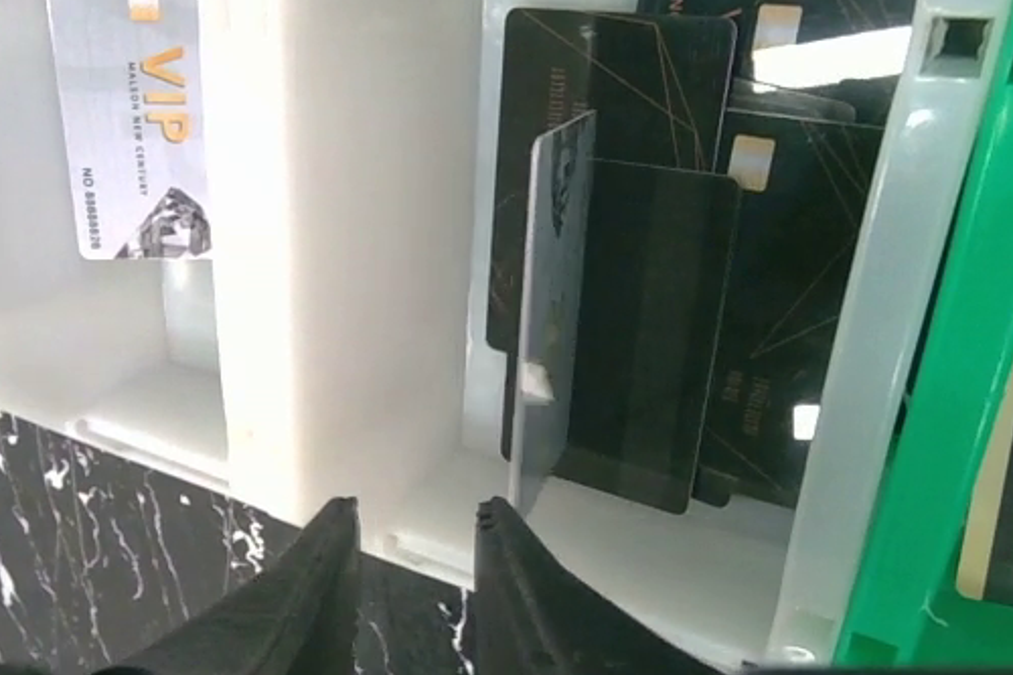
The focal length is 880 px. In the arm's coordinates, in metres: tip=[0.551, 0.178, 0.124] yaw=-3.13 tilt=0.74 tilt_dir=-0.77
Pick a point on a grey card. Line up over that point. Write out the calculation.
Grey card: pixel (122, 3)
Spot straight below the gripper: (610, 362)
Error right in the image: about -0.146 m
Error up in the image: about 0.086 m
Image right, in the arm's axes = (cos(yaw), sin(yaw)) = (cos(-3.13), sin(-3.13)) = (-1.000, -0.012)
Image up, in the arm's axes = (-sin(yaw), cos(yaw)) = (0.012, -1.000)
Move = error right * image right + error up * image up = -0.146 * (-1.000, -0.012) + 0.086 * (0.012, -1.000) = (0.147, -0.084) m
New position = tip + move = (0.551, 0.178) + (0.147, -0.084) = (0.698, 0.094) m
Distance to move = sqrt(0.147^2 + (-0.084)^2) = 0.169 m
Lined up already (within 0.02 m)? 0.169 >= 0.02, so no
